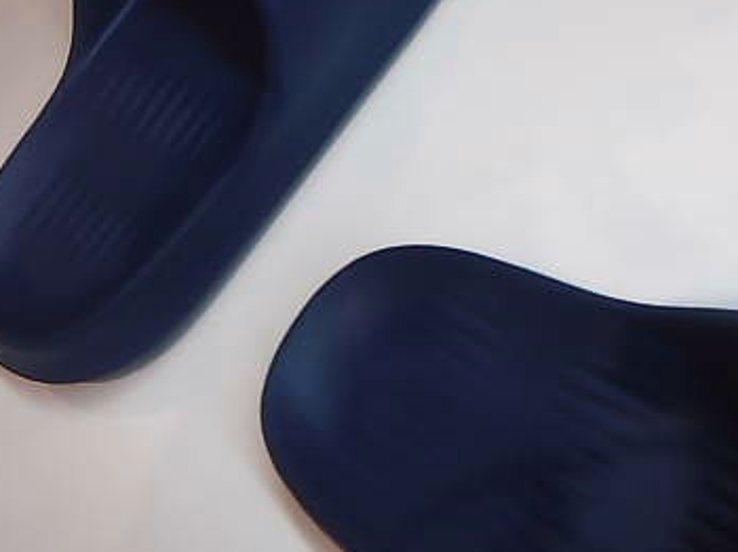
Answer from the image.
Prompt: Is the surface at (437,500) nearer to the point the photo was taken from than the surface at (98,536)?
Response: yes

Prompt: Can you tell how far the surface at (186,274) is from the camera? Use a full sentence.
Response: Seen from the camera, the surface at (186,274) lies at a depth of 12 inches.

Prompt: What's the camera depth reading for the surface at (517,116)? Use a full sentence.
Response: The range from the camera to the surface at (517,116) is 12 inches.

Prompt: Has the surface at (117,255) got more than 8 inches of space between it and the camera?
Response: yes

